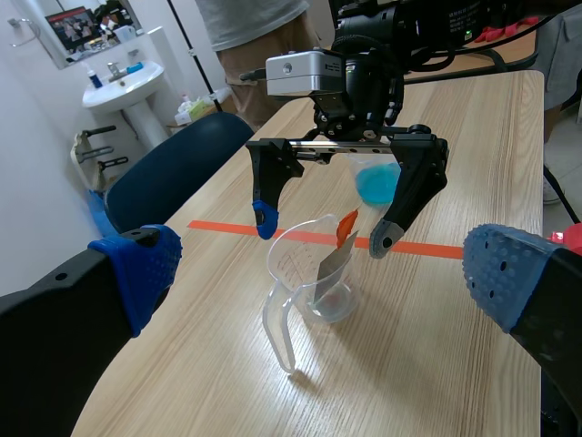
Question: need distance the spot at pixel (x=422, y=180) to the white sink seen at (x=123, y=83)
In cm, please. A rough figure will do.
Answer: 257 centimetres

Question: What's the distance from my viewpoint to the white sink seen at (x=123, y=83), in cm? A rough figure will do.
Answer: 234 centimetres

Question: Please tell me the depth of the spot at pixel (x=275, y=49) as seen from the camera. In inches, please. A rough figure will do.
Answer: 48 inches

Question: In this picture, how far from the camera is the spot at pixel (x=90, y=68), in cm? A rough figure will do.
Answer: 236 centimetres

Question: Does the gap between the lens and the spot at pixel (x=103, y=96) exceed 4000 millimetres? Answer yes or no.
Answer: no

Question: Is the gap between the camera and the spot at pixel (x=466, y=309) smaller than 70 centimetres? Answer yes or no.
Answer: yes

